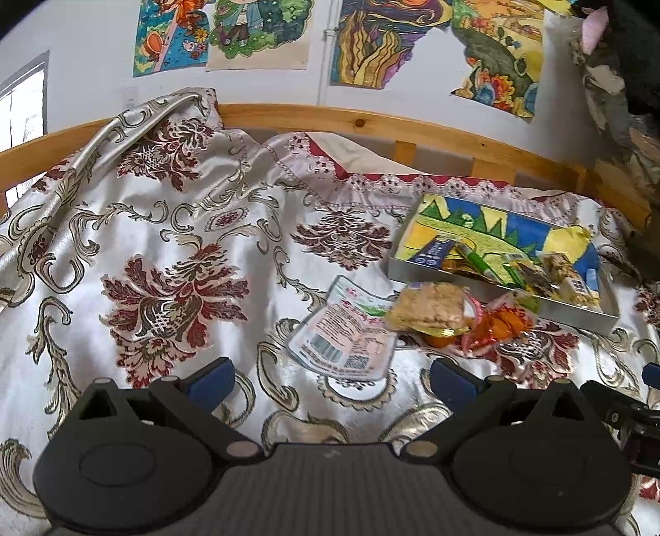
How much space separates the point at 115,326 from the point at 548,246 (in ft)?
2.131

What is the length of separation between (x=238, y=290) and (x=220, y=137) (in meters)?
0.325

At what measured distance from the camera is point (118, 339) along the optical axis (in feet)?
0.690

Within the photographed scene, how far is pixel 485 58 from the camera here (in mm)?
512

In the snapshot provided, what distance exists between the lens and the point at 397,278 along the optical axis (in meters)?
0.402

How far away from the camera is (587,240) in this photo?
420mm

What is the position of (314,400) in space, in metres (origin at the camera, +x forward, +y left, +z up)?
(0.220, 0.014, -0.086)

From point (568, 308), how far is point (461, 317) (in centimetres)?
17.7

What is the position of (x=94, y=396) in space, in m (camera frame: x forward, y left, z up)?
(0.068, 0.073, -0.034)

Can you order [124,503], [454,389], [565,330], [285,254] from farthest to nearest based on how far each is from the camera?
[285,254] → [565,330] → [454,389] → [124,503]

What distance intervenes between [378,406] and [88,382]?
0.213 metres

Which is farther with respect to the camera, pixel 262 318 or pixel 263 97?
pixel 263 97

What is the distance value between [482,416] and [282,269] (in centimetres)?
33.7

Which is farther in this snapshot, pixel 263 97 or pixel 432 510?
pixel 263 97

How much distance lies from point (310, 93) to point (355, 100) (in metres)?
0.106

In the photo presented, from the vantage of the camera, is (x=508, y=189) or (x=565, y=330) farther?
(x=508, y=189)

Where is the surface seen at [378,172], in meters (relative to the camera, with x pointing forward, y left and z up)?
(0.582, -0.090, 0.229)

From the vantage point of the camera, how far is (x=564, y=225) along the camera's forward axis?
0.504 m

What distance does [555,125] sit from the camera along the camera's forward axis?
0.564m

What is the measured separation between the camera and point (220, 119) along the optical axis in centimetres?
53.2

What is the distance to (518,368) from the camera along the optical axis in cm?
25.4

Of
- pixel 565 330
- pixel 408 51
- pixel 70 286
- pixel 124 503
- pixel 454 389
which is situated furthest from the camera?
pixel 408 51

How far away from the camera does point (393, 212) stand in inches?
22.60
